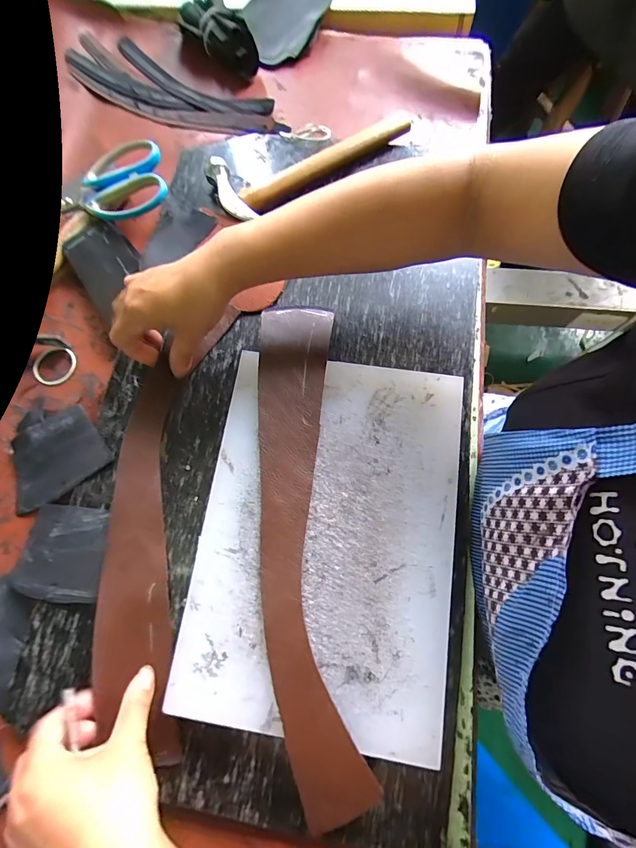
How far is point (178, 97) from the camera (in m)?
0.489
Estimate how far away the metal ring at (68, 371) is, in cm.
40.2
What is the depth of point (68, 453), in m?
0.353
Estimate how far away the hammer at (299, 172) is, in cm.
43.9
